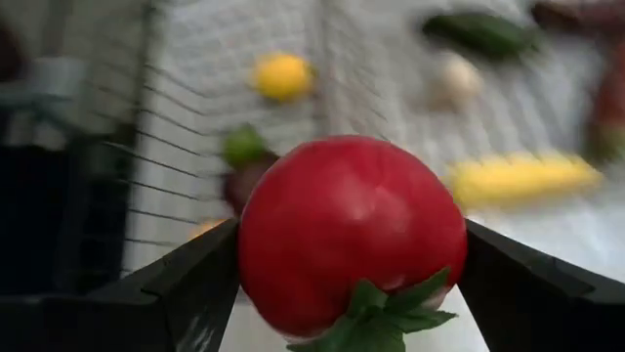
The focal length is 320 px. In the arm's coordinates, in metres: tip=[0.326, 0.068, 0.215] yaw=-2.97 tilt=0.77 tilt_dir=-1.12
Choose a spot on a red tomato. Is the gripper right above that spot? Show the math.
Red tomato: pixel (353, 235)
Where the gripper would land: (347, 231)
Gap right in the picture: about 0.008 m
Gap up in the picture: about -0.007 m
Picture right, in the arm's axes = (cos(yaw), sin(yaw)) = (cos(-2.97), sin(-2.97)) = (-0.985, -0.171)
Picture up, in the arm's axes = (-sin(yaw), cos(yaw)) = (0.171, -0.985)
Move = gap right * picture right + gap up * picture up = 0.008 * (-0.985, -0.171) + (-0.007) * (0.171, -0.985) = (-0.009, 0.006) m
Goal = tip + move = (0.326, 0.068) + (-0.009, 0.006) = (0.317, 0.074) m
Length of the move = sqrt((-0.009)^2 + 0.006^2) = 0.011 m
Lined up (within 0.02 m)? 0.011 < 0.02, so yes
